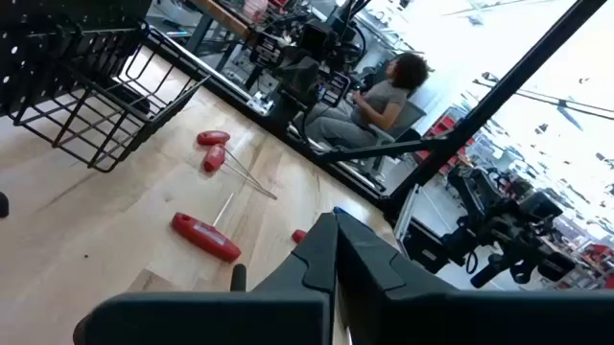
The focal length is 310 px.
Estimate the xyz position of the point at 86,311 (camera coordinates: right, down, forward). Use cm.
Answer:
(-14.8, 9.1, 20.5)

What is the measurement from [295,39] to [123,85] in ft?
0.937

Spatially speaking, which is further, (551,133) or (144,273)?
(551,133)

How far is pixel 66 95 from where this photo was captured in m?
0.340

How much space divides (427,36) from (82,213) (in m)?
4.587

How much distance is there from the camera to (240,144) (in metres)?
0.575

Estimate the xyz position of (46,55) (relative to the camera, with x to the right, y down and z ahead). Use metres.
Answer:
(-0.235, -0.107, 0.275)

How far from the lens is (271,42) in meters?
0.539

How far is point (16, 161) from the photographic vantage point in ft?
0.845

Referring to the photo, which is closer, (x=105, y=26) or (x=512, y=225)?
(x=105, y=26)

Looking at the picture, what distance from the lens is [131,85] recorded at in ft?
1.572

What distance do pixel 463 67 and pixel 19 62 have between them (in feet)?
14.887

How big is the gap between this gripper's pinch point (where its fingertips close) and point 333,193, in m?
0.575

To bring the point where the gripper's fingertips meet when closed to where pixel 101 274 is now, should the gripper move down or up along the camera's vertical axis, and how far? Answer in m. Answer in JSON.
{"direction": "down", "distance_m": 0.055}

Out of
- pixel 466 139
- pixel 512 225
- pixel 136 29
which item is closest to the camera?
pixel 136 29

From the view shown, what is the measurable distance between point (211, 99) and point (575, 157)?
158.49 inches

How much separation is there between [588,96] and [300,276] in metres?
4.476

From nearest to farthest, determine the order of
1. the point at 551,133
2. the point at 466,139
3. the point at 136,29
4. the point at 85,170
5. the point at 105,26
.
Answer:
the point at 85,170, the point at 105,26, the point at 136,29, the point at 466,139, the point at 551,133

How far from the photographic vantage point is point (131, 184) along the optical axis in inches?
12.66

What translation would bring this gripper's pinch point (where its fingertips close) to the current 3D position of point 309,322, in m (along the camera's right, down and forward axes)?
(-0.010, -0.002, -0.074)

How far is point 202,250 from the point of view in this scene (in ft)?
1.025

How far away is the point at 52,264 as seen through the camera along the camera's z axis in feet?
0.701

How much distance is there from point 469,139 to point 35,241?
2.548 ft

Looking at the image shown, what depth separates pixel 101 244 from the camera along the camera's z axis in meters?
0.247

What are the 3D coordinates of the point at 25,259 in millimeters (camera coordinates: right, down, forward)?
(-190, 56, 206)

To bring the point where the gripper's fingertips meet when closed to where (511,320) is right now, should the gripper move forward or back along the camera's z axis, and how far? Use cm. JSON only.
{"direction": "back", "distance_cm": 7.3}
